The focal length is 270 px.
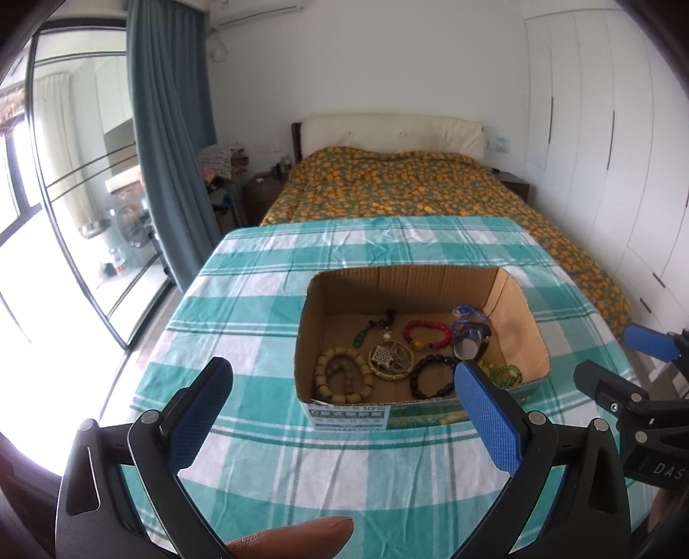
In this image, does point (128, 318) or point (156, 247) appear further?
point (156, 247)

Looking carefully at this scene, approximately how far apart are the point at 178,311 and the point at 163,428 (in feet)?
1.624

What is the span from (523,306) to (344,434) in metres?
0.288

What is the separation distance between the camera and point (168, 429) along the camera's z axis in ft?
0.192

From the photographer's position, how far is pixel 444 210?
1428 mm

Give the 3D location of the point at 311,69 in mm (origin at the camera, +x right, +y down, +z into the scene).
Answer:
(-262, -1888, 1746)

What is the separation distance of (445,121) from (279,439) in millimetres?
2518

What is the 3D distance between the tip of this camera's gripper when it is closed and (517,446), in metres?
0.093

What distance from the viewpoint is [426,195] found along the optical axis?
5.314ft

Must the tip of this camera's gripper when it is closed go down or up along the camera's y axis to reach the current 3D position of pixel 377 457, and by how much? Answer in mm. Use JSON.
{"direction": "down", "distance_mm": 161}

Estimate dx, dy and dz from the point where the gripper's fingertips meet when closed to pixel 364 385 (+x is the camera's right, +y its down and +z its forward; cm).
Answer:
(2.8, 9.0, 18.4)

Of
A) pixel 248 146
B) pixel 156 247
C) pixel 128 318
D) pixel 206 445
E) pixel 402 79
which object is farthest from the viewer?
pixel 248 146

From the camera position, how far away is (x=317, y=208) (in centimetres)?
155.8

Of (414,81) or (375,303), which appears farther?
(414,81)

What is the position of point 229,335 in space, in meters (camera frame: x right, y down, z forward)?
(-0.190, 0.085, 0.414)

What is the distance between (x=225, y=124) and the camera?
6.673ft

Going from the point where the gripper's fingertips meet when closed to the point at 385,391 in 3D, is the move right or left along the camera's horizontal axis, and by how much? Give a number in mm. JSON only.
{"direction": "right", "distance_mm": 56}

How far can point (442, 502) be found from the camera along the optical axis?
19.8 centimetres

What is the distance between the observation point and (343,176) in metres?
1.864

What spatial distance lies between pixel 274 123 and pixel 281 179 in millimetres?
559

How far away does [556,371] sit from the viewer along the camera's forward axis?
29.5cm

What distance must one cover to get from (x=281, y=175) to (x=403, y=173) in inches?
45.06

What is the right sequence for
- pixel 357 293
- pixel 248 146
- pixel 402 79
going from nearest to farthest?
pixel 357 293, pixel 402 79, pixel 248 146

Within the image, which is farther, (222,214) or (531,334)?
(222,214)

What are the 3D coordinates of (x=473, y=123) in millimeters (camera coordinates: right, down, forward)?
(1207, -1494, 1903)

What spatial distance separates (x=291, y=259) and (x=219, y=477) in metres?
0.456

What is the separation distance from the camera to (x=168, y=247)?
151.6cm
